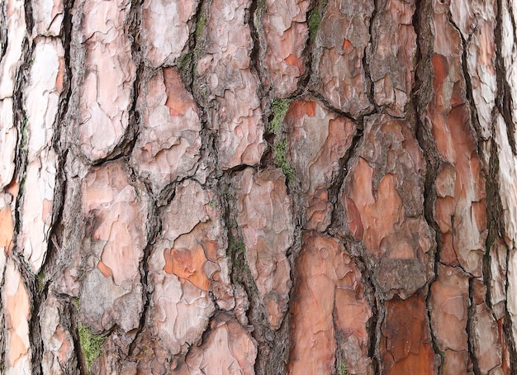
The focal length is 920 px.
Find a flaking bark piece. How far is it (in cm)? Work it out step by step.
Location: (391, 207)
Edges: (377, 115), (400, 296)
Size in pixels = sqrt((400 - 377)^2 + (296 - 115)^2) = 182 px
Physical size: about 17.7 cm
Distance = focal length * physical size / size in pixels = 920 * 17.7 / 182 = 89.5 cm
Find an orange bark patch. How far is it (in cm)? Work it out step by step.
Location: (176, 93)
Edges: (168, 68), (182, 115)
Size in pixels = sqrt((182 - 168)^2 + (115 - 68)^2) = 49 px
Physical size: about 4.8 cm
Distance = focal length * physical size / size in pixels = 920 * 4.8 / 49 = 90.1 cm
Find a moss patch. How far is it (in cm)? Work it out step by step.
Location: (279, 140)
Edges: (277, 99), (287, 182)
Size in pixels = sqrt((287 - 277)^2 + (182 - 99)^2) = 84 px
Physical size: about 8.0 cm
Distance = focal length * physical size / size in pixels = 920 * 8.0 / 84 = 87.6 cm
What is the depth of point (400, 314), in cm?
89.4
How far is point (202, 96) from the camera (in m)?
0.89
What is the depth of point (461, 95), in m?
0.94
